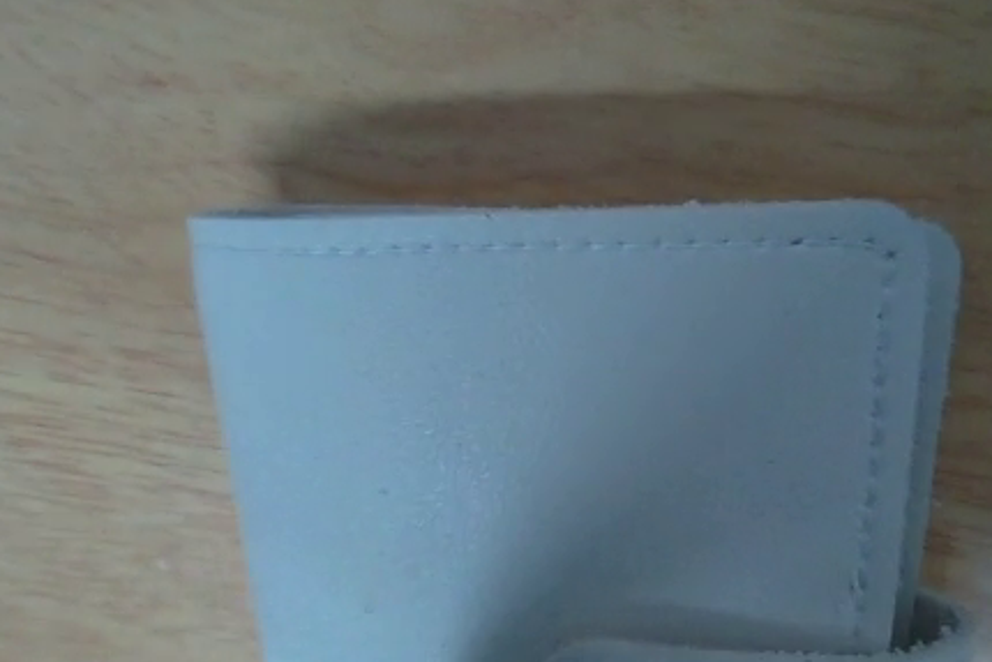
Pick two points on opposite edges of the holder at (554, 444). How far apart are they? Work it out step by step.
Physical size ≈ 7.6 cm
Edge pixels: (259, 622), (951, 605)
Size in the image = sqrt((951 - 259)^2 + (622 - 605)^2) = 692 px
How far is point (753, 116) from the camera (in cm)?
9.0
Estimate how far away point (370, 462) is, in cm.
9.2
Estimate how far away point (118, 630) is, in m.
0.135
